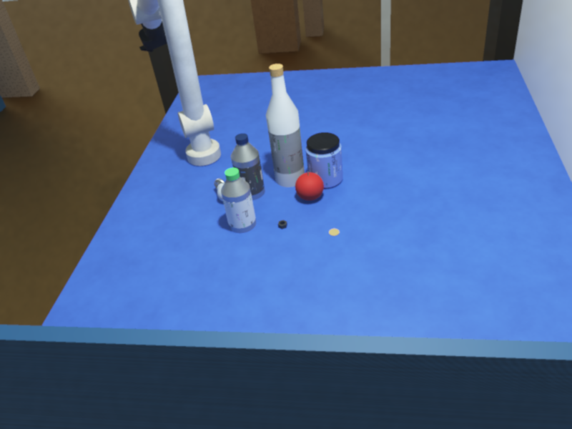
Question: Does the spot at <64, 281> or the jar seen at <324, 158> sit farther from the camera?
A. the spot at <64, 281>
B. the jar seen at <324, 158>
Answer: A

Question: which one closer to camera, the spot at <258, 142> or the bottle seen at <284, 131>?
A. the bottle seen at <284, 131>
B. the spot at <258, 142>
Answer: A

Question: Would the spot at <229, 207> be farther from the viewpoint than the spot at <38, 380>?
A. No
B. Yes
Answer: B

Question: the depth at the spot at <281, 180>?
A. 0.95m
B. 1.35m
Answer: B

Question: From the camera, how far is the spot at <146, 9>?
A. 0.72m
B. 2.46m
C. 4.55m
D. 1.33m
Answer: D

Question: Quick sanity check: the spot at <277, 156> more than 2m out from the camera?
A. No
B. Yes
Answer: A

